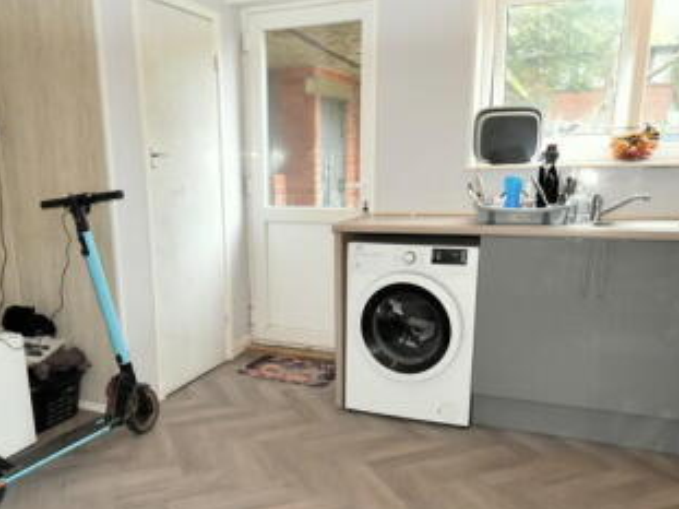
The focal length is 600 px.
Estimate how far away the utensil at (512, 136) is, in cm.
310.4
